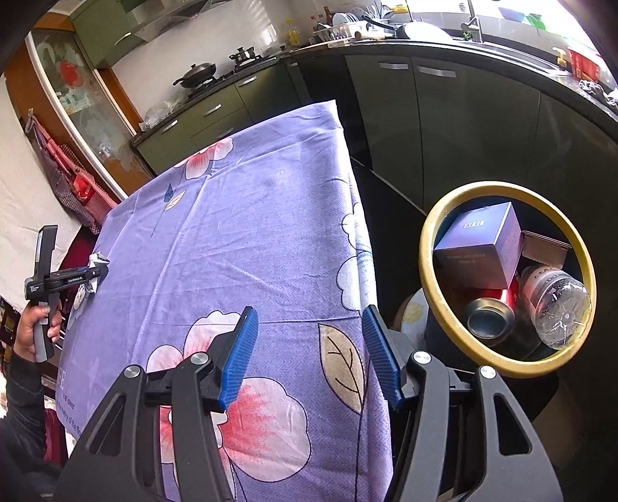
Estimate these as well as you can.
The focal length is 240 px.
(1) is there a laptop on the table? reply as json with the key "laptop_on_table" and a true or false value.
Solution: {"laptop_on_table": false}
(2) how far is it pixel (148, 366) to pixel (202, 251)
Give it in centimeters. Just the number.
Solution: 14.0
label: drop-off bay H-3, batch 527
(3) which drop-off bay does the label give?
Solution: bay H-3
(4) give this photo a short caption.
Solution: a gripper's view of a kitchen with a cloth-covered table and a container of discarded items.
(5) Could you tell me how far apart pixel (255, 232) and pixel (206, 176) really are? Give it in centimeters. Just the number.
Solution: 21.3
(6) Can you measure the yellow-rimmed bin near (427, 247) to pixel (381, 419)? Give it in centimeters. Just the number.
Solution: 16.4
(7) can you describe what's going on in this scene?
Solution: it's a kitchen with dark green cabinets and a table covered by a floral cloth, with a round container holding a box, a can and a clear plastic bottle beside it. a gripper with blue pads is in the foreground, and someone's hand on the left is holding another black gripper over the table edge. pots sit on the stove at the back.
